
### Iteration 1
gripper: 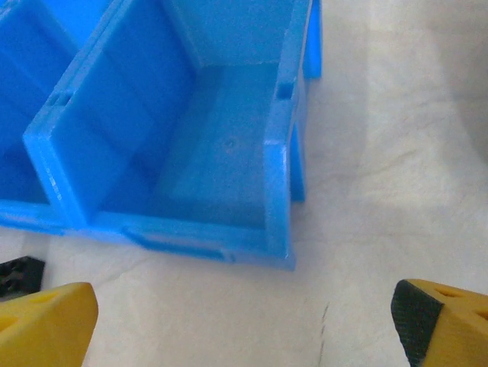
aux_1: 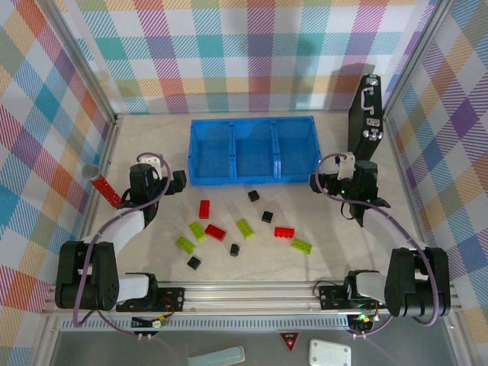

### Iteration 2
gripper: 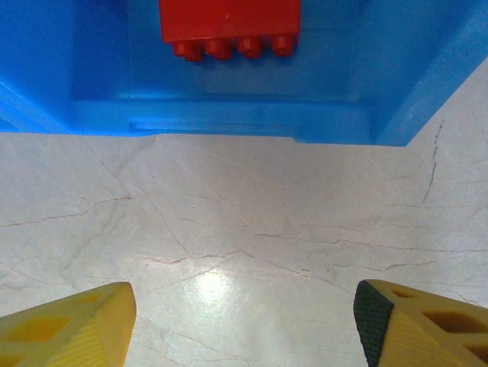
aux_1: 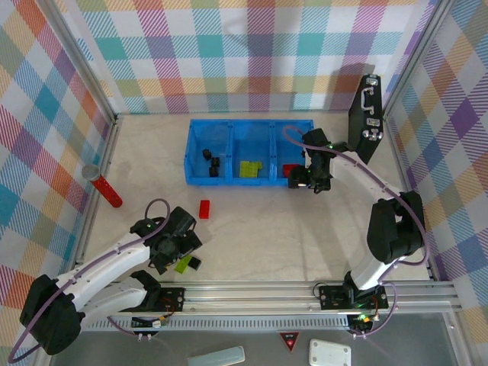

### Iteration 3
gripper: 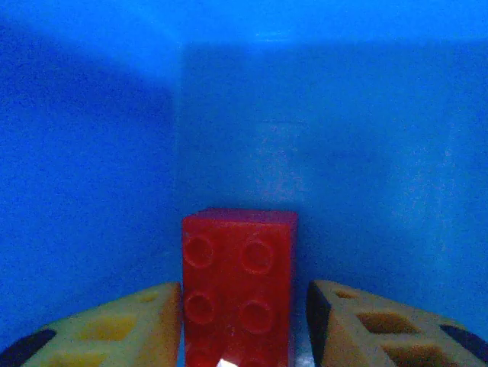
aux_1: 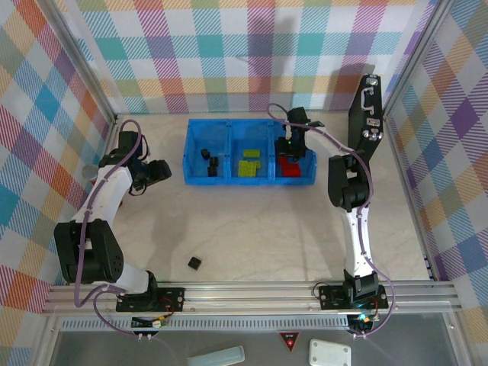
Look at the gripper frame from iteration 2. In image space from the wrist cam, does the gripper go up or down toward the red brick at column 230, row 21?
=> Up.
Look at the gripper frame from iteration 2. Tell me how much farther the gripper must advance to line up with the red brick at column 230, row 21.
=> 3.2 inches.
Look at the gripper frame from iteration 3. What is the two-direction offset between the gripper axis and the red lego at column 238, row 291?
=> Left: 0.1 inches and up: 0.3 inches.
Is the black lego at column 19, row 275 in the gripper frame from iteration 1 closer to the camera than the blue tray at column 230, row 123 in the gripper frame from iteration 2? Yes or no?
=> No.
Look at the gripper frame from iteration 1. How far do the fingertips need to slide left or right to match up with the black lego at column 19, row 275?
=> Left: 7.3 inches.
